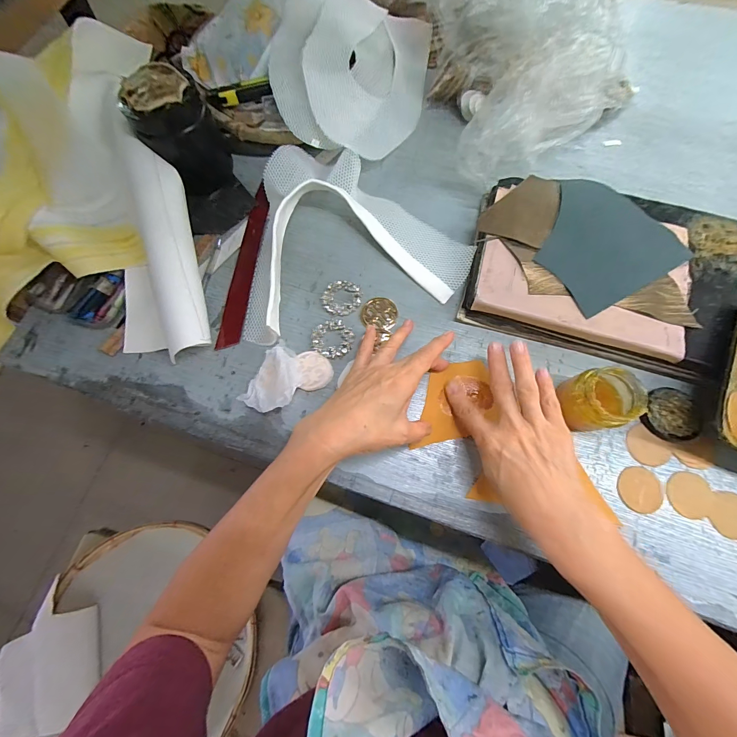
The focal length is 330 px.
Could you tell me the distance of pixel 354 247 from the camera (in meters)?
0.45

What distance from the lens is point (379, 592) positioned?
0.40 meters

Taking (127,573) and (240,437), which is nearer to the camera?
(240,437)

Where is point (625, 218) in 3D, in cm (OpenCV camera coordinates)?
(30.6, -17.9, 38.9)

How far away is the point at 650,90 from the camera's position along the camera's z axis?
0.52 metres

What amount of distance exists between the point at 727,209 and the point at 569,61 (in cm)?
30.4

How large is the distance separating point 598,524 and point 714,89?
2.328 feet

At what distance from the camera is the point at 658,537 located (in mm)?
330

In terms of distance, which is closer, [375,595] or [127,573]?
[375,595]

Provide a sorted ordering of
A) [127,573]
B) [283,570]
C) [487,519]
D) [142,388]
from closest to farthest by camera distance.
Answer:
[487,519]
[142,388]
[283,570]
[127,573]

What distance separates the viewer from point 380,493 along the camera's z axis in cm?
34.8

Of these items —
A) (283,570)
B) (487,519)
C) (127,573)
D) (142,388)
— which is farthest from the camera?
(127,573)

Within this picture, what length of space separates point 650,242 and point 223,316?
51.7 cm

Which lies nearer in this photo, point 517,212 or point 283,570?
point 517,212

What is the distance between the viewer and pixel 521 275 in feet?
1.23

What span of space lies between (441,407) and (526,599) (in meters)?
0.36

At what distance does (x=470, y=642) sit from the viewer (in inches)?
13.39

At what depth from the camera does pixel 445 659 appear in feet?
1.04

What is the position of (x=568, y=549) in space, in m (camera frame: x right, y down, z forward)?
(0.153, 0.138, 0.249)

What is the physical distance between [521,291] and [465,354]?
94 millimetres

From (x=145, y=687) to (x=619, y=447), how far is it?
18.26 inches

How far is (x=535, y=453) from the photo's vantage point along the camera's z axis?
11.21 inches

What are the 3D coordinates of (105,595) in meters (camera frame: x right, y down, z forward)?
(-0.434, 0.375, 0.540)
